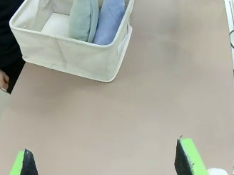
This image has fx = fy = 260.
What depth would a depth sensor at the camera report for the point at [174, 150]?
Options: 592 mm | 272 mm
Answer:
592 mm
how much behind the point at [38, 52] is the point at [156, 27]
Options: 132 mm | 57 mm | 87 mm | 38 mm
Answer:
132 mm
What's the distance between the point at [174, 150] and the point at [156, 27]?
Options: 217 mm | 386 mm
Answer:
386 mm
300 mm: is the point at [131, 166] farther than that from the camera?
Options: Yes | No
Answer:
Yes
